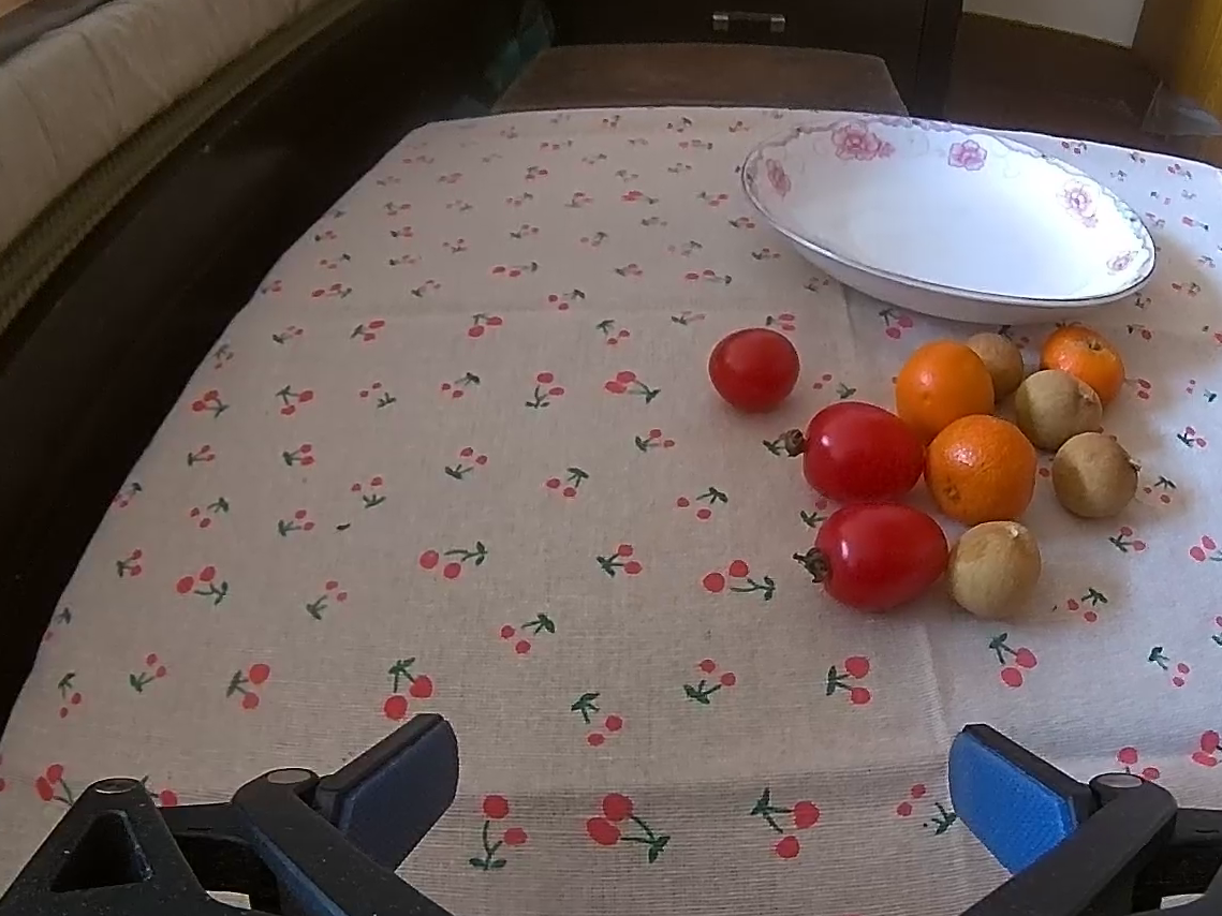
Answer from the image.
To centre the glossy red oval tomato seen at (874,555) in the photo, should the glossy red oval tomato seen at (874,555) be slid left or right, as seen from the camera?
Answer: left
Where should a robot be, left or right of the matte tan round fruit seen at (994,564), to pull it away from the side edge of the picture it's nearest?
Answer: left
